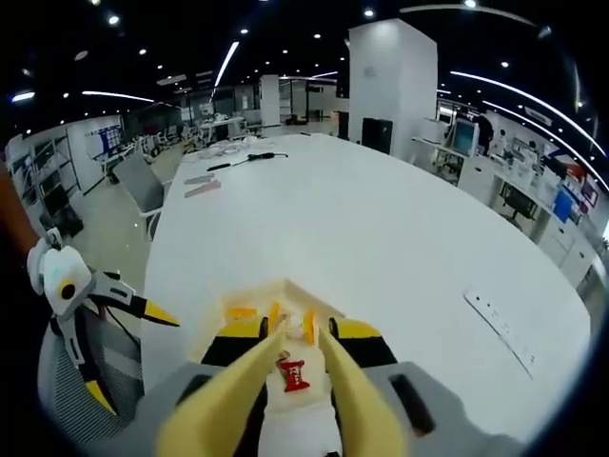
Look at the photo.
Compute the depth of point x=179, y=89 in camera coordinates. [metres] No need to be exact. 4.49 m
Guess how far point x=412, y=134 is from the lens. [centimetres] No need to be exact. 231 cm
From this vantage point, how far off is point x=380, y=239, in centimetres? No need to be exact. 44 cm
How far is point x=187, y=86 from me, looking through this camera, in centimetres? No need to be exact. 456 cm
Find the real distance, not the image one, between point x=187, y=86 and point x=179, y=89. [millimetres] 314 mm
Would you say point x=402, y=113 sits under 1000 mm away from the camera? No
